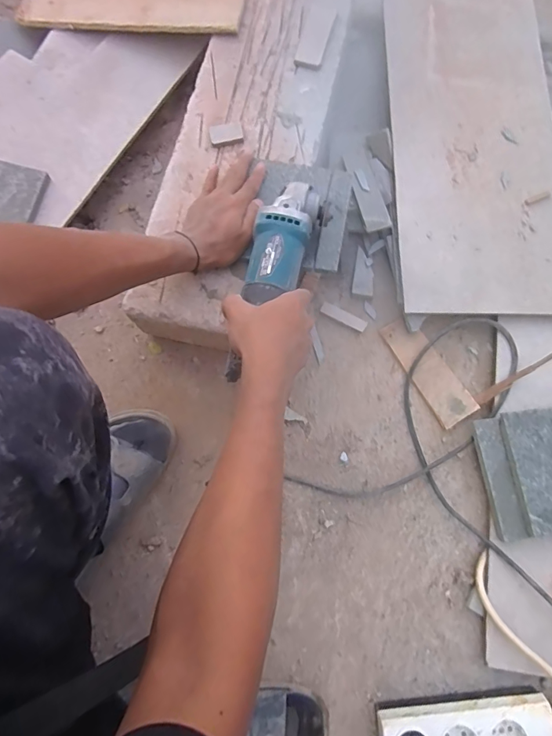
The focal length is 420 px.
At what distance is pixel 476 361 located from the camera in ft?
1.960

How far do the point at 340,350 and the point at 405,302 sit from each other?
11.4cm

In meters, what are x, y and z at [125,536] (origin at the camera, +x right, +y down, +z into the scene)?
(-0.197, 0.222, 0.565)

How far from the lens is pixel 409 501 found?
55.3 centimetres

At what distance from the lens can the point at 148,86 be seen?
635mm

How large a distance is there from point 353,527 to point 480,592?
16.8 centimetres

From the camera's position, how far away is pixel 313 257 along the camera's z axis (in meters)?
0.523

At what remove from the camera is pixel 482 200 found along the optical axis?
24.22 inches

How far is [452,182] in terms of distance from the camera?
2.047 feet

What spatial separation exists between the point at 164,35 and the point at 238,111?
0.189m

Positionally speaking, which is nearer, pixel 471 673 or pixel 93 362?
pixel 471 673

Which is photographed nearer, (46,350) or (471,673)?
(46,350)

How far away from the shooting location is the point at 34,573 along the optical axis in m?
0.218

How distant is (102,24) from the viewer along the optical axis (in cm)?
64.7

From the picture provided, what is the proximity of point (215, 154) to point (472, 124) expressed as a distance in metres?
0.414

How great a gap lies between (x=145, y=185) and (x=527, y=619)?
82.0 centimetres

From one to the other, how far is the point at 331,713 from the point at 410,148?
77.4cm

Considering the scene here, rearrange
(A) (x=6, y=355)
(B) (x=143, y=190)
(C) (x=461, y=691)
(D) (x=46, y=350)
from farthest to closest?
(B) (x=143, y=190) → (C) (x=461, y=691) → (D) (x=46, y=350) → (A) (x=6, y=355)

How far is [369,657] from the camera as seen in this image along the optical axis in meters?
0.514

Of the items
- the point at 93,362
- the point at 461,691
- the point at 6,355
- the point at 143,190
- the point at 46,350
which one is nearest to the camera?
the point at 6,355

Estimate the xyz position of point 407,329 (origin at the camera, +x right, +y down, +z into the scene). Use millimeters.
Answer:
(193, -57, 595)

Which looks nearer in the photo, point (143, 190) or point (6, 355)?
point (6, 355)

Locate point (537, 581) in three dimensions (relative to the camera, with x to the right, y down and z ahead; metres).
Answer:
(0.311, 0.252, 0.485)
